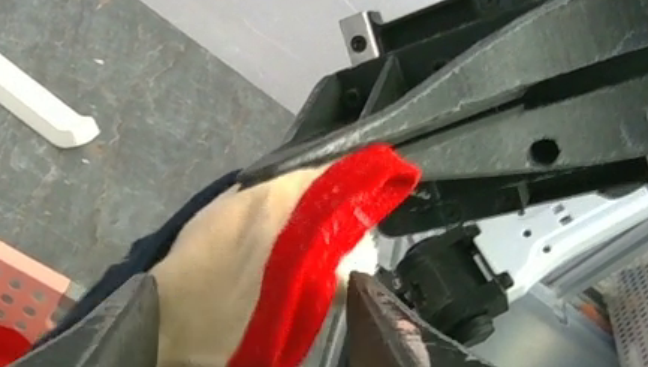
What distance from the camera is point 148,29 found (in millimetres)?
734

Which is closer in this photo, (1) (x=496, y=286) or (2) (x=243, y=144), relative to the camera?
(1) (x=496, y=286)

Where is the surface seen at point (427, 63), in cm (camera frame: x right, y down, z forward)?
(3.1, -3.7, 20.7)

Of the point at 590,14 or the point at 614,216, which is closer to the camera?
the point at 590,14

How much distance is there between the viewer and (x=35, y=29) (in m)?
0.616

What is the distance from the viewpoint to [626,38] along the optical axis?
180 mm

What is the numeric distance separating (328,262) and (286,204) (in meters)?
0.020

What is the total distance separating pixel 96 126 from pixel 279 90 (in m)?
0.298

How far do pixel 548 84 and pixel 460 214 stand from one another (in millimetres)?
54

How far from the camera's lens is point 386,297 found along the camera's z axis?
122 mm

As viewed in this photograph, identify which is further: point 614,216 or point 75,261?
point 614,216

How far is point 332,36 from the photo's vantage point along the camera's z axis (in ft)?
2.562

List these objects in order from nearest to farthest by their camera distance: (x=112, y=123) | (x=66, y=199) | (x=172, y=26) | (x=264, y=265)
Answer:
(x=264, y=265) < (x=66, y=199) < (x=112, y=123) < (x=172, y=26)

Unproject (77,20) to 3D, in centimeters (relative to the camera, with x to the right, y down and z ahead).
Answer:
(-26.1, -17.3, 66.5)

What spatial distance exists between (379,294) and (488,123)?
0.073 m

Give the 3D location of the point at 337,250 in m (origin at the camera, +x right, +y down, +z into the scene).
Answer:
(0.002, 0.014, 0.132)

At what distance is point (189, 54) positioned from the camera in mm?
749

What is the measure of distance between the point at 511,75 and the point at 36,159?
0.442 meters

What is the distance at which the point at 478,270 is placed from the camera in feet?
1.689

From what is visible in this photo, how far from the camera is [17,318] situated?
0.372 m

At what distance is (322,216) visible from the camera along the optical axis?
0.133m

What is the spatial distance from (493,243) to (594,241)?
7.4cm

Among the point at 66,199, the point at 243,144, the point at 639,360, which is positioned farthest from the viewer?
the point at 639,360
